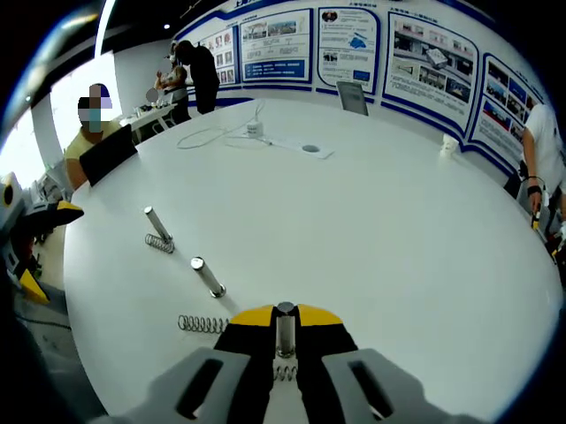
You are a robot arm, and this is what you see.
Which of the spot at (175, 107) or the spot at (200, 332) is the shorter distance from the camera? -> The spot at (200, 332).
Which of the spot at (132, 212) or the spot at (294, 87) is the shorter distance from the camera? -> The spot at (132, 212).
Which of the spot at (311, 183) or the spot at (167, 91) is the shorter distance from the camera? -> The spot at (311, 183).
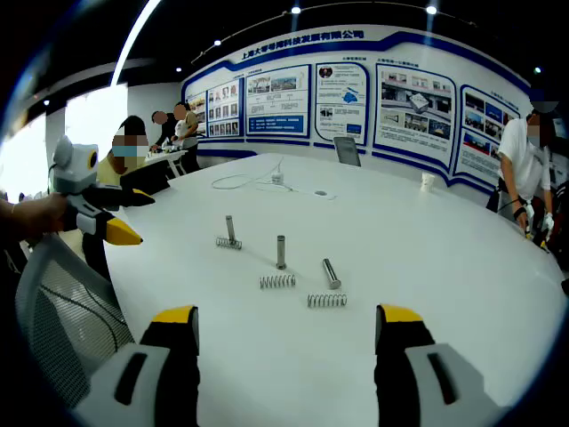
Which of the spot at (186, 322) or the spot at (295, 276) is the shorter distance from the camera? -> The spot at (186, 322).
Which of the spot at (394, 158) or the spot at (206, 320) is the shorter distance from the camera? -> The spot at (206, 320).
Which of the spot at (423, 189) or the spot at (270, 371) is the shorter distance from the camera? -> The spot at (270, 371).
